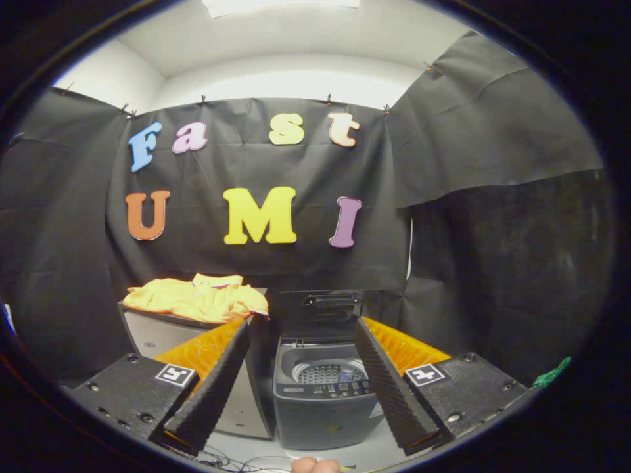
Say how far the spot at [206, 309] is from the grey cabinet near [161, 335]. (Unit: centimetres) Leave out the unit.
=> 16.1
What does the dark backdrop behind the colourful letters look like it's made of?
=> It looks like it's made of black fabric.
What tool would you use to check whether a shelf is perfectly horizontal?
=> A spirit level
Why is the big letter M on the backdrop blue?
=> It's actually yellow.
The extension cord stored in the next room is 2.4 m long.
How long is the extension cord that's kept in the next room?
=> The extension cord is 2.4 m long.
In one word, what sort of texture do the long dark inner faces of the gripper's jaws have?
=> Ridged
